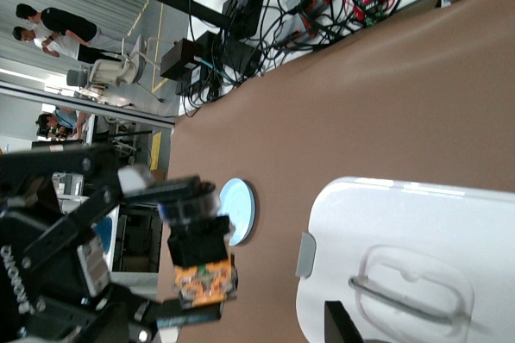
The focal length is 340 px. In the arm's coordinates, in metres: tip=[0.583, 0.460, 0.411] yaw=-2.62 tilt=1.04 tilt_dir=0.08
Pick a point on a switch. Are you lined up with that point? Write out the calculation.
Switch: at (201, 267)
Spot straight below the gripper: (472, 289)
Offset right in the picture: about -0.003 m
Offset up in the picture: about 0.019 m
Picture right, in the arm's axes = (cos(yaw), sin(yaw)) = (cos(-2.62), sin(-2.62)) = (-0.867, -0.498)
Picture up, in the arm's axes = (-sin(yaw), cos(yaw)) = (0.498, -0.867)
Move = offset right * picture right + offset up * picture up = -0.003 * (-0.867, -0.498) + 0.019 * (0.498, -0.867) = (0.012, -0.015) m
New position = tip + move = (0.583, 0.460) + (0.012, -0.015) = (0.595, 0.445) m
Length of the move = sqrt(0.012^2 + (-0.015)^2) = 0.019 m
Lined up (within 0.02 m)? 0.019 < 0.02, so yes
